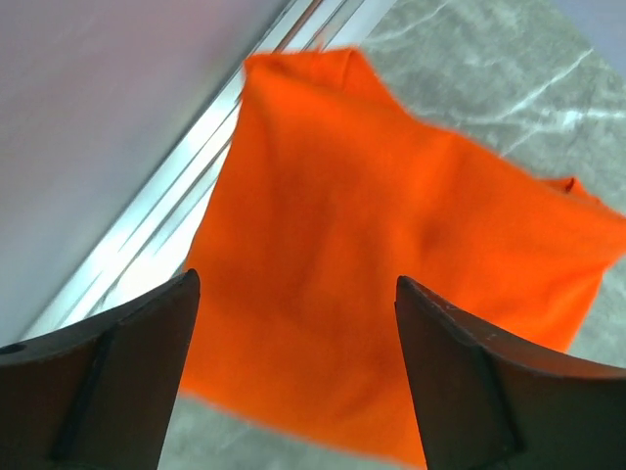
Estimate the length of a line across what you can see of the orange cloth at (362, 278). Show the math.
Physical size ≈ 21.0 cm
Edge pixels: (275, 428), (450, 131)
Size in pixels = √((450 − 275)² + (428 − 131)²) = 345 px
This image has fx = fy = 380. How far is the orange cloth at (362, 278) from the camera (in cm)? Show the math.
Distance = focal length × physical size / size in pixels = 380 × 21.0 / 345 = 23.1 cm
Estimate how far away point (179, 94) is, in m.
0.19
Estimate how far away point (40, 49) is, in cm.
10.2
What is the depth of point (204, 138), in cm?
23.1
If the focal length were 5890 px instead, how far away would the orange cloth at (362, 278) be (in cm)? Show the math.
Distance = focal length × physical size / size in pixels = 5890 × 21.0 / 345 = 358.5 cm
